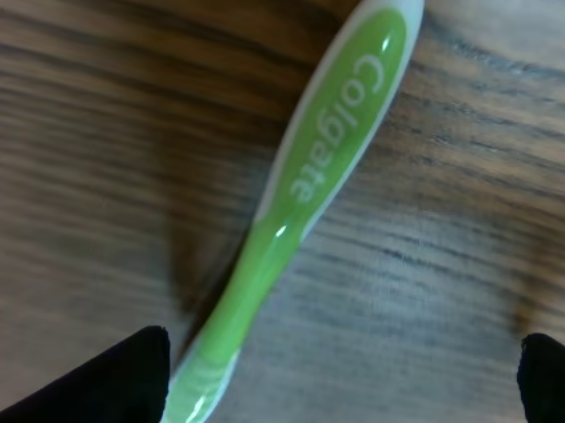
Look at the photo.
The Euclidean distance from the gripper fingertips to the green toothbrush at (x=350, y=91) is 6 cm.
